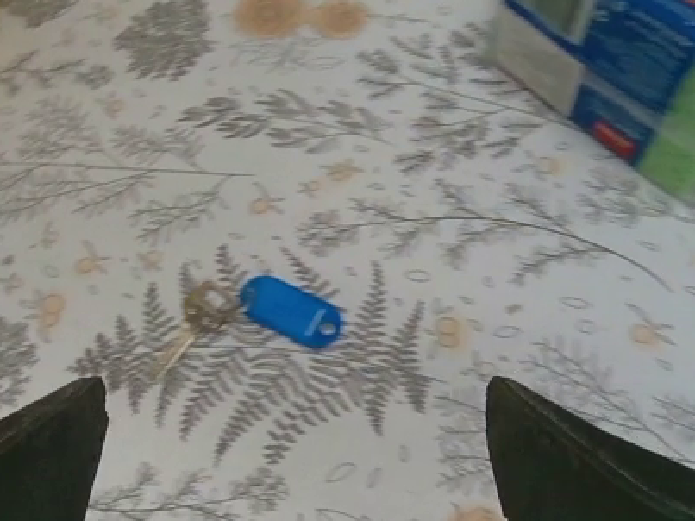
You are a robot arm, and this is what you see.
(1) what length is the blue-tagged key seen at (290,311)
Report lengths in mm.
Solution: 50 millimeters
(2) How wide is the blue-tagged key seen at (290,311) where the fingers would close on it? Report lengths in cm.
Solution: 2.2 centimeters
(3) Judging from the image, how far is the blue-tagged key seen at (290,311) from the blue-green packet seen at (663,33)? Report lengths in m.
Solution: 0.179 meters
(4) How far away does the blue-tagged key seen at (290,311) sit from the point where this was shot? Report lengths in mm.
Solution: 295 millimeters
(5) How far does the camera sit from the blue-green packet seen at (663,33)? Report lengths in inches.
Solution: 9.8 inches
